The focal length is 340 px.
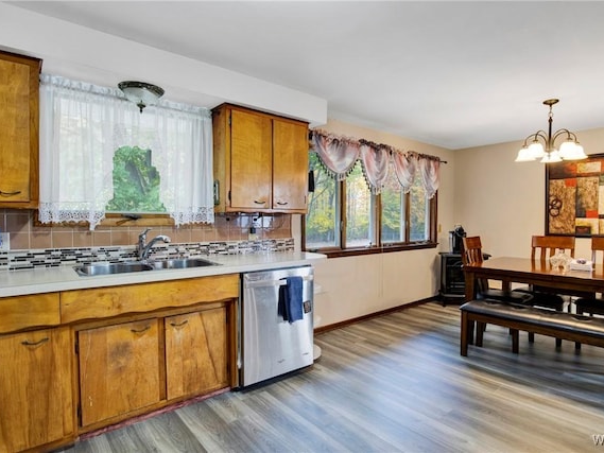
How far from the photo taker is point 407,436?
6.50 ft

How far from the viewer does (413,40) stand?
2174mm

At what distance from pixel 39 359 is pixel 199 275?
35.7 inches

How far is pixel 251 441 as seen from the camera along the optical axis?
1.98m

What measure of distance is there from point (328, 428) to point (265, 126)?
231 cm

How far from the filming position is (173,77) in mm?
2417

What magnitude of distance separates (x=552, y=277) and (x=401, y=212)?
217cm

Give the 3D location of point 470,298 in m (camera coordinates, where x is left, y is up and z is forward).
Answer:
(-1.65, -0.70, 3.30)

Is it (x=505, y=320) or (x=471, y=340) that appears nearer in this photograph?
(x=505, y=320)

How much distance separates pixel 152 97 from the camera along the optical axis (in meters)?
2.44

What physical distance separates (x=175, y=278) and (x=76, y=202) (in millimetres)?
850

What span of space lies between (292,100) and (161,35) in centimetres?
117

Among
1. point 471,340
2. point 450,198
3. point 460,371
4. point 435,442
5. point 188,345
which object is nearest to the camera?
point 435,442

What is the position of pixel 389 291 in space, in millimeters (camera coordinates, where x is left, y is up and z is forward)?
(-1149, -849, 4482)

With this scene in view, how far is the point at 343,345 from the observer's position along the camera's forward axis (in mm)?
3402

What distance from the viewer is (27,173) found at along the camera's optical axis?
2049 millimetres

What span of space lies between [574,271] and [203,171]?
3.30 m

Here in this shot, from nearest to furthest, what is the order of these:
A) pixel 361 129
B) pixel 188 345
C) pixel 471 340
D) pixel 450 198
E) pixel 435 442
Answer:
pixel 435 442 < pixel 188 345 < pixel 471 340 < pixel 361 129 < pixel 450 198

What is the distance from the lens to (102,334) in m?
2.06

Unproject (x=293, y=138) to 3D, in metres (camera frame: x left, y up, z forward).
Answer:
(0.07, 0.81, 3.17)

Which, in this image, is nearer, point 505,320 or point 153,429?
point 153,429

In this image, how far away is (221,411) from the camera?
2.30 metres

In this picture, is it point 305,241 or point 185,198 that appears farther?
point 305,241
